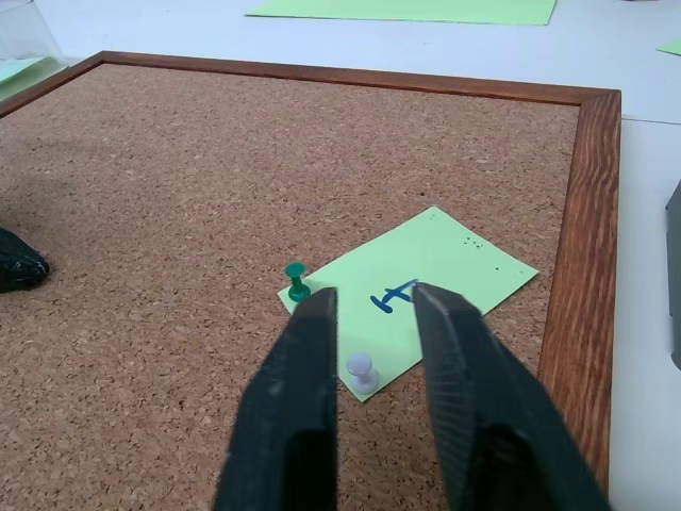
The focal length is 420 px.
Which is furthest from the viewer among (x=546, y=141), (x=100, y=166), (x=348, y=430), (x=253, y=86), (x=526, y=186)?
(x=253, y=86)

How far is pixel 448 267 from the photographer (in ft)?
0.477

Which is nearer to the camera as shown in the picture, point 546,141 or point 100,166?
point 546,141

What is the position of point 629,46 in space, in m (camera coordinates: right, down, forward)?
(0.195, -0.137, 0.272)

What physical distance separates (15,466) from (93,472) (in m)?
0.024

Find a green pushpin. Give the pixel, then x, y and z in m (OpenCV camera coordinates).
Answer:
(297, 281), at (-0.014, 0.010, 0.139)

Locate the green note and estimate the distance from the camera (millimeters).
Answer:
(447,256), 150 millimeters

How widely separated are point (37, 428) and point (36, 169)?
0.167 meters

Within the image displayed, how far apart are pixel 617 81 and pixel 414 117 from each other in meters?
0.129

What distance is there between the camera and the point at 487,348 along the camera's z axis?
0.070 m

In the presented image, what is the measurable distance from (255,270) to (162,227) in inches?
2.18

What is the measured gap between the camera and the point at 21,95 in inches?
11.82

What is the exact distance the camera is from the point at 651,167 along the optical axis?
181 millimetres

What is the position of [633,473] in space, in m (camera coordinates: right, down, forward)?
(0.072, 0.054, 0.098)

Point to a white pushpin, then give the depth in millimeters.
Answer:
(364, 373), 110 millimeters

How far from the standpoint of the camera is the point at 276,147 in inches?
8.50

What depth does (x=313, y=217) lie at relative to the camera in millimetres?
173

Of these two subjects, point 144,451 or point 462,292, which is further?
point 462,292

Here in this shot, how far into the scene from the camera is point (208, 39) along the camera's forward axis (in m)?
0.361

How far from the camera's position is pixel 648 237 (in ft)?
0.495
